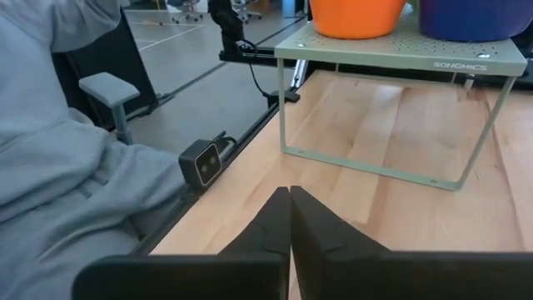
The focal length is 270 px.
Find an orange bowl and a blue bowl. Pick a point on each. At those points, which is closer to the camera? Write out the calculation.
Orange bowl: at (354, 17), depth ~ 30.3 cm
Blue bowl: at (466, 19), depth ~ 26.4 cm
Comparison: 26.4 < 30.3
Closer to the camera: blue bowl
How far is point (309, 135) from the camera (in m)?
0.438
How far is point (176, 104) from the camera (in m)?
2.574
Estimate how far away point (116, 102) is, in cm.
73.0
